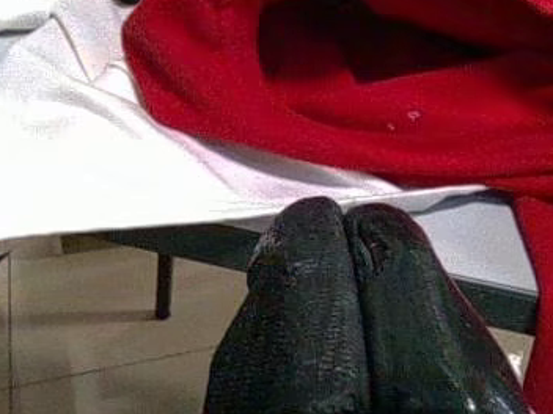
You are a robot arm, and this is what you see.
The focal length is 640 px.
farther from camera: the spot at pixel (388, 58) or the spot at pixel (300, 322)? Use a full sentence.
Ranking the spot at pixel (388, 58) and the spot at pixel (300, 322) by depth, the farther comes out as the spot at pixel (388, 58).

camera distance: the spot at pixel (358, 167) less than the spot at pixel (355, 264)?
No.

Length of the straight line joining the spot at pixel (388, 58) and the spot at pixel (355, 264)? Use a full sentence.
The estimated distance from the spot at pixel (355, 264) to the spot at pixel (388, 58) is 17.8 cm.

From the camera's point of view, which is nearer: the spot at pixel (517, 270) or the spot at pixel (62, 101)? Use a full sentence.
Depth-wise, of the spot at pixel (517, 270) and the spot at pixel (62, 101), the nearer is the spot at pixel (517, 270).

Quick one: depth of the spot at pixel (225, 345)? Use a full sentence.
From the lens, the spot at pixel (225, 345) is about 7.1 cm away.

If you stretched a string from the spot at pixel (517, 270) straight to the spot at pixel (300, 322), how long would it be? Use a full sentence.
The real-world distance between the spot at pixel (517, 270) and the spot at pixel (300, 322) is approximately 13.0 cm.

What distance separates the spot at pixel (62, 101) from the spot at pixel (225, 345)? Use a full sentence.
The spot at pixel (62, 101) and the spot at pixel (225, 345) sit about 16.2 cm from each other.

